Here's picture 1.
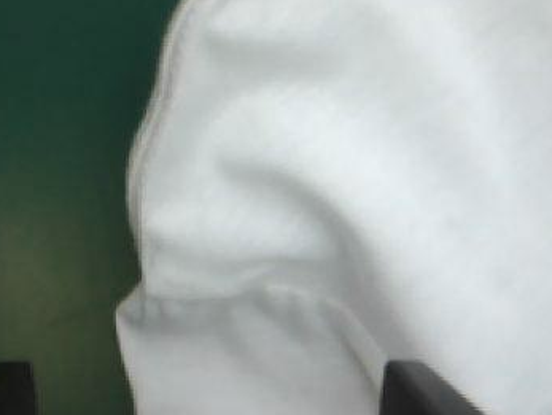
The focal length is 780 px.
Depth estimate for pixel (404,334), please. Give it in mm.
About 167 mm.
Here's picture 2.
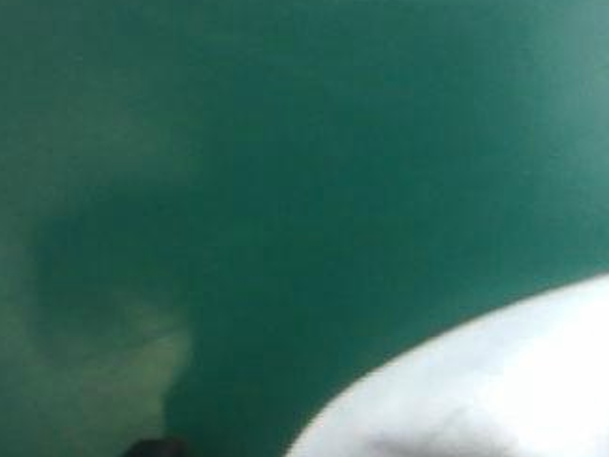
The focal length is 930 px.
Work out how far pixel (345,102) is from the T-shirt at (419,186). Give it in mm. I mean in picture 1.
Roughly 23 mm in a straight line.
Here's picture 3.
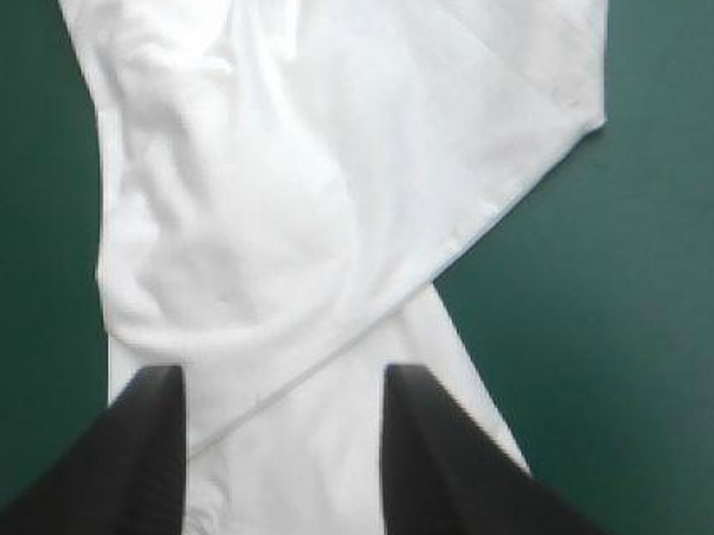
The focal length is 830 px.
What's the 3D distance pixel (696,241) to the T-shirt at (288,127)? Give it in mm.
Roughly 180 mm in a straight line.
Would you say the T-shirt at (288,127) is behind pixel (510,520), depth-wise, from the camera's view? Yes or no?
yes
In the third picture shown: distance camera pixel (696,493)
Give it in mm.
About 337 mm.
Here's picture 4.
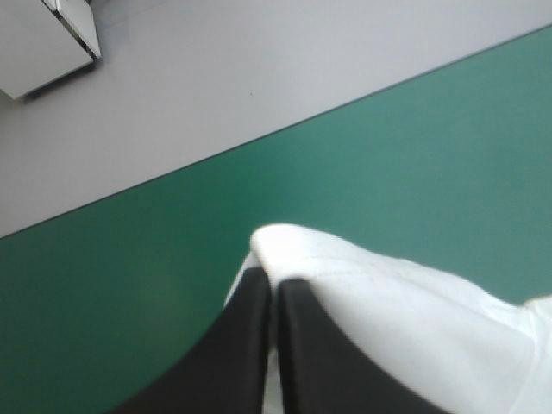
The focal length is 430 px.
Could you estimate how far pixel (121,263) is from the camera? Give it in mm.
Somewhere near 338 mm.
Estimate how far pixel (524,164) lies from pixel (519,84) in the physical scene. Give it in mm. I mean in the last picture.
Around 71 mm, point to point.
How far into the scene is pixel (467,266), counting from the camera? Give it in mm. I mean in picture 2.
It's 114 mm away.
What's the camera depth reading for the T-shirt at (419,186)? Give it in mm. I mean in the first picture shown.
The T-shirt at (419,186) sits about 164 mm away.
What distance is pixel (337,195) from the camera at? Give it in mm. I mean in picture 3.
It's about 380 mm away.
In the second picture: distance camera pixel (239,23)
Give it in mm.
About 110 mm.
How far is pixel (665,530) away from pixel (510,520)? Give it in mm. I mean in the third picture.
The distance is about 286 mm.
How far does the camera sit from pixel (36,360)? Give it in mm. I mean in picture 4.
It's about 315 mm away.
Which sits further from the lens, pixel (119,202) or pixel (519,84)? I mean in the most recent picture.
Pixel (119,202) is further.
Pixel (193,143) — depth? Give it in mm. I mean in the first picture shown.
About 162 mm from the camera.
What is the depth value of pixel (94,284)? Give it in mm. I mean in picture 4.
335 mm, roughly.
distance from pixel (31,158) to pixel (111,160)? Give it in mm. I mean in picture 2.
It comes to 10 mm.
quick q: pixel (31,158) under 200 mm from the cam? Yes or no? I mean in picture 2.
yes
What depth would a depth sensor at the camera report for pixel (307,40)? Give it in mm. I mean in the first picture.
I'd say 161 mm.
